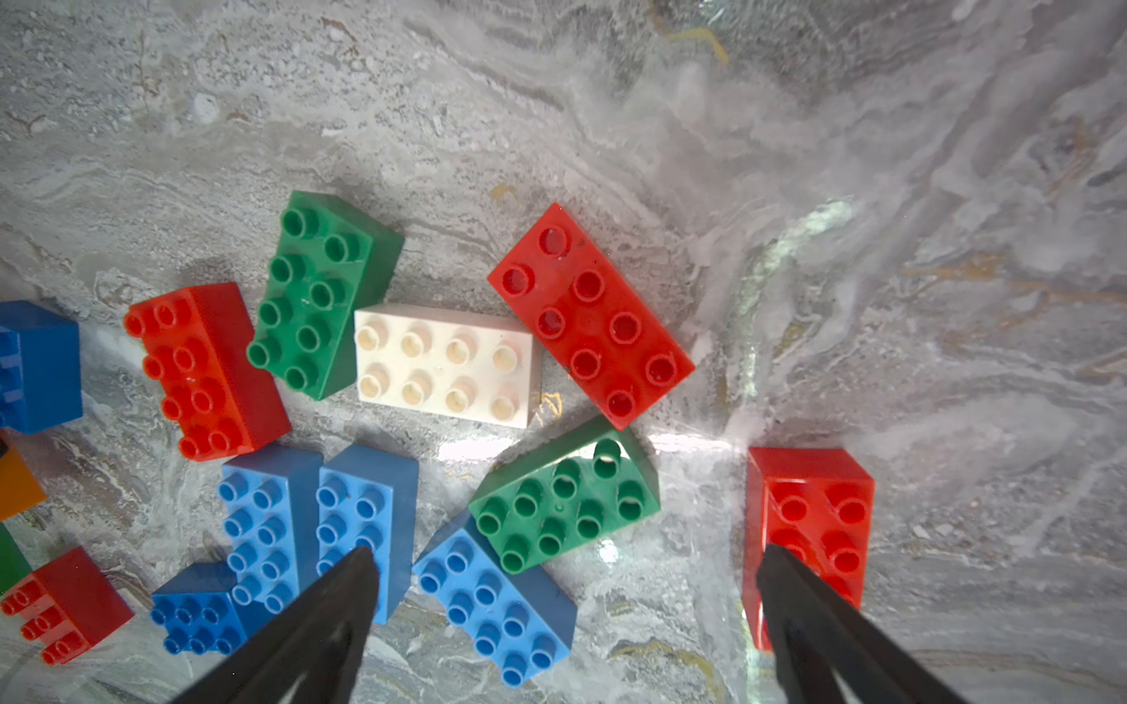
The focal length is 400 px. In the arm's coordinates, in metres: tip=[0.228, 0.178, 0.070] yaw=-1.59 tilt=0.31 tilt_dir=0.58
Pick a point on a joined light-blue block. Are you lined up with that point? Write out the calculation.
Joined light-blue block: pixel (370, 480)
Going straight down, the gripper lands at: (588, 478)
Offset right in the picture ≈ -0.085 m
Offset up in the picture ≈ -0.010 m
Picture right, in the arm's axes = (cos(yaw), sin(yaw)) = (cos(-1.59), sin(-1.59)) = (-0.019, -1.000)
Picture up, in the arm's axes = (-sin(yaw), cos(yaw)) = (1.000, -0.019)
Move = offset right × picture right + offset up × picture up = -0.085 × (-0.019, -1.000) + (-0.010) × (1.000, -0.019) = (-0.008, 0.085) m
New position = tip + move = (0.228, 0.178) + (-0.008, 0.085) = (0.220, 0.263) m
Length of the move = √((-0.008)² + 0.085²) = 0.085 m
Lined up (within 0.02 m)? 0.085 ≥ 0.02, so no
